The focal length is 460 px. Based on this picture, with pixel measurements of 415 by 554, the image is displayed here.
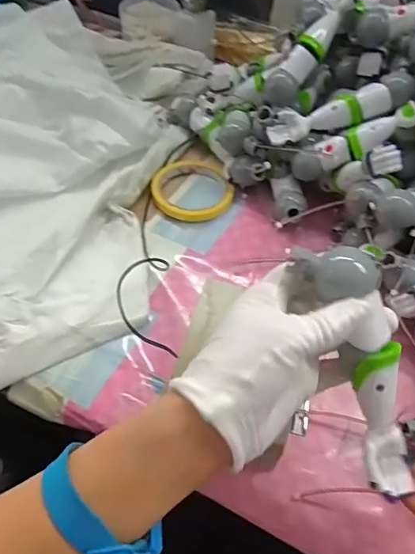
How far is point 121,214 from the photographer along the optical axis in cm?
49.4

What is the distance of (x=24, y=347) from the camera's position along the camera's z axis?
407 millimetres

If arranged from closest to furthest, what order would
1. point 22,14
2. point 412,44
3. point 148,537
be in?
point 148,537 → point 412,44 → point 22,14

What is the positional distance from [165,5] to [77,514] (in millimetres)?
768

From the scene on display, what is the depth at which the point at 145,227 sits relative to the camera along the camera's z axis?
0.50 m

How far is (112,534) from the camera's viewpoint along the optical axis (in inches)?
9.18

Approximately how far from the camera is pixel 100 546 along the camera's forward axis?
226 millimetres

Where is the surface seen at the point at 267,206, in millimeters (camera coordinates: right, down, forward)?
(69, -80, 523)

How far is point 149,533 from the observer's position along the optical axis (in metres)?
0.25

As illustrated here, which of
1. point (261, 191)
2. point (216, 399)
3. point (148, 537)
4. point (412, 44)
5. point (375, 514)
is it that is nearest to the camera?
point (216, 399)

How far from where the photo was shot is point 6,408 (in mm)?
416

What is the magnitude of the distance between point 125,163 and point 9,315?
0.22 metres

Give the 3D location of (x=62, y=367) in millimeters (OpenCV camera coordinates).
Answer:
(-128, 80, 404)

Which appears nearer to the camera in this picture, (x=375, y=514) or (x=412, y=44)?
(x=375, y=514)

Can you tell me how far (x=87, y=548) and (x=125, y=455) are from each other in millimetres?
47

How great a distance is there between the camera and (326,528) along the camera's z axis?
33.0 cm

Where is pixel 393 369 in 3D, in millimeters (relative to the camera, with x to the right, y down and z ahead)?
(109, 54, 267)

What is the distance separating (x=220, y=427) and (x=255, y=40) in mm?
668

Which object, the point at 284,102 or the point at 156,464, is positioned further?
the point at 284,102

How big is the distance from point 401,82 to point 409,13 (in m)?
0.07

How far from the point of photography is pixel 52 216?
535mm

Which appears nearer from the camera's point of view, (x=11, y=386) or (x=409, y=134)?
(x=11, y=386)

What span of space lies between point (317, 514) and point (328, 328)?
6.77 inches
